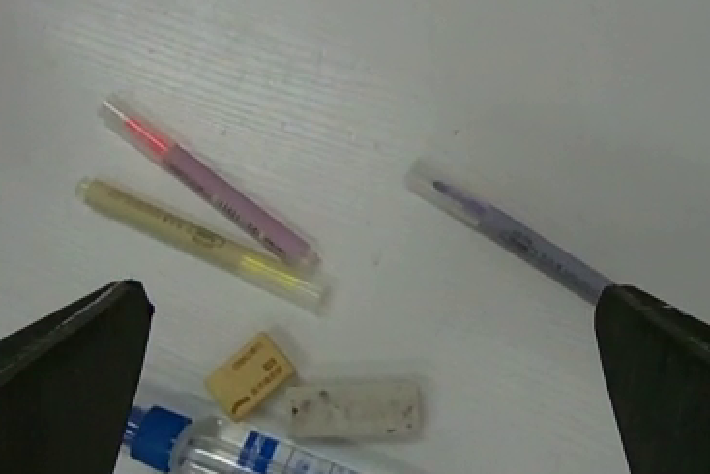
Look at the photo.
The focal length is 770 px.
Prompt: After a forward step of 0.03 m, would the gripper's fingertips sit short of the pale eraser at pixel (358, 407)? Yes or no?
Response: Yes.

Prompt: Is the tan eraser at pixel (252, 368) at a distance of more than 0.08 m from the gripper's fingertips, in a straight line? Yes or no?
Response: Yes.

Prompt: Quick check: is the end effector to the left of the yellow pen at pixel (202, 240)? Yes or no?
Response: No.

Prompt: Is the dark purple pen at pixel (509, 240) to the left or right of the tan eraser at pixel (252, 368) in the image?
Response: Right.

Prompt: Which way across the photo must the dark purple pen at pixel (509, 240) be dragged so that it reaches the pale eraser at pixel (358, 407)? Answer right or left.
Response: Left.

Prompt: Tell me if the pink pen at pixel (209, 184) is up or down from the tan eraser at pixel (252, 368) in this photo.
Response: Up.

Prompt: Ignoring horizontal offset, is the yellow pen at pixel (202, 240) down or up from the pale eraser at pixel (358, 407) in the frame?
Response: Up.

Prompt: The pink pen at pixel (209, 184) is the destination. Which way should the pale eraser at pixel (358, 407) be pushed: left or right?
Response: Left.

